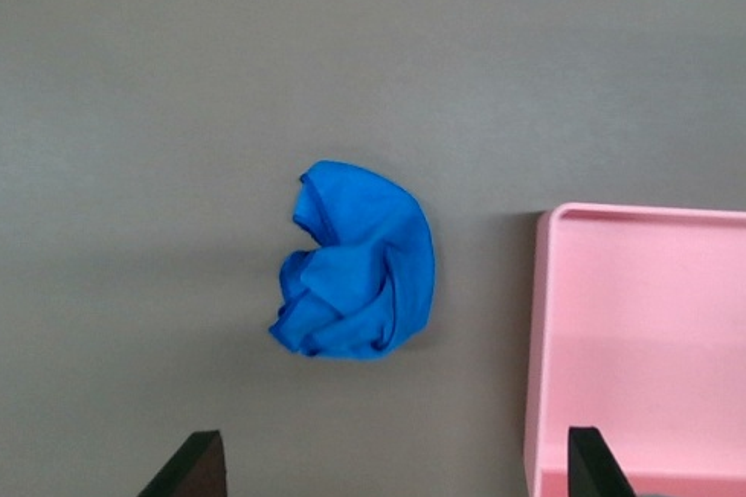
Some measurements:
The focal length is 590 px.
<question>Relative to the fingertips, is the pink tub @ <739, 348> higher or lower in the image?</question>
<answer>The pink tub @ <739, 348> is higher in the image.</answer>
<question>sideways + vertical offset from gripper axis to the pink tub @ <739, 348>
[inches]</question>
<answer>To center the pink tub @ <739, 348> on the tool axis, the gripper moves 10.6 inches to the right and 3.2 inches down.</answer>
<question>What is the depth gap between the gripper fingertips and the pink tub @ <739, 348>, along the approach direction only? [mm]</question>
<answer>The fingertips would draw even with the pink tub @ <739, 348> after a forward move of 320 millimetres.</answer>
